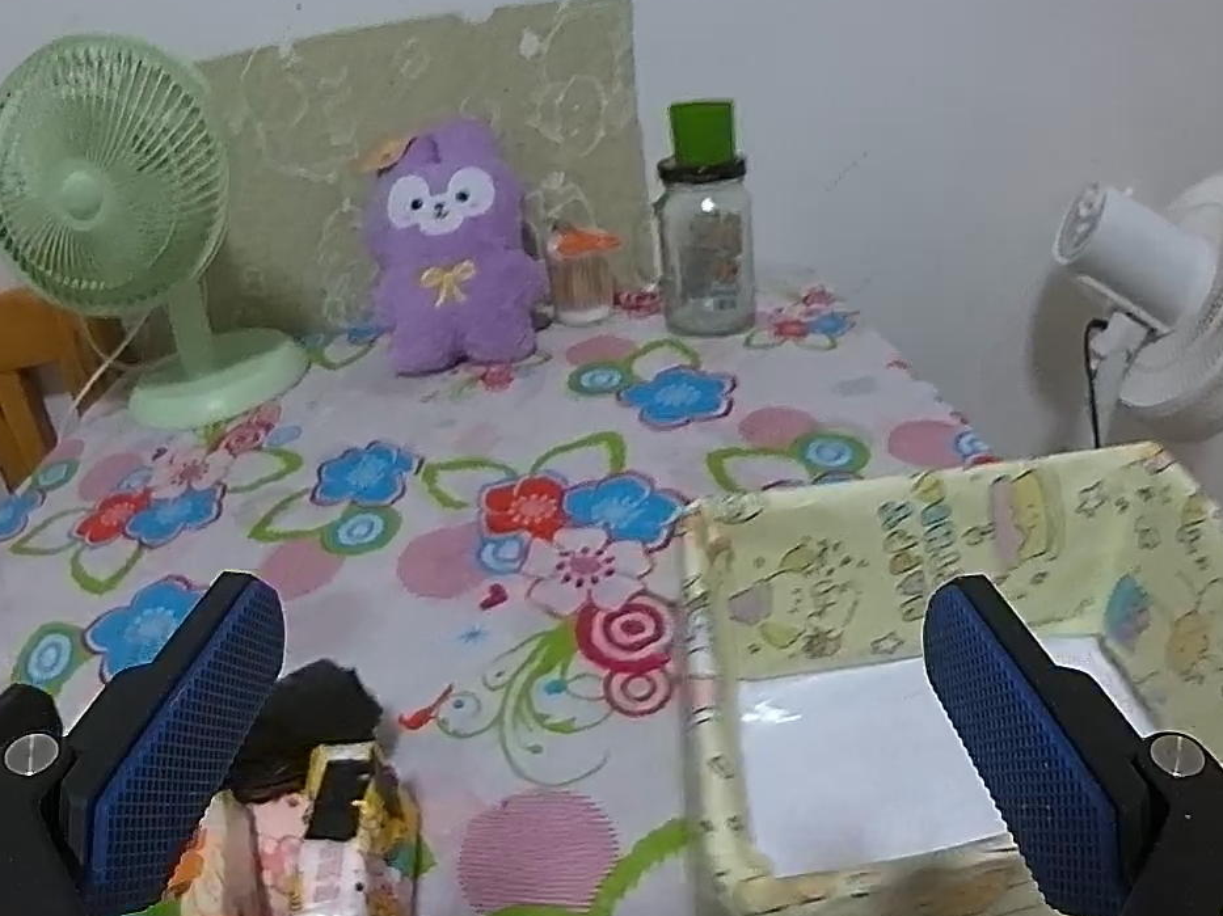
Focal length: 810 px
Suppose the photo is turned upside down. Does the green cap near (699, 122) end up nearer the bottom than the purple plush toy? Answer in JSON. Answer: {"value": "yes"}
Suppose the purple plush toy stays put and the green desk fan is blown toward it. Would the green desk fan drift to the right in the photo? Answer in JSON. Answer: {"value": "yes"}
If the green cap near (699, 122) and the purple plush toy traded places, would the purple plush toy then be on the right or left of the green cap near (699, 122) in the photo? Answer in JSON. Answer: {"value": "right"}
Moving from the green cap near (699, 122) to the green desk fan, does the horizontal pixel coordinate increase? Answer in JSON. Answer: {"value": "no"}
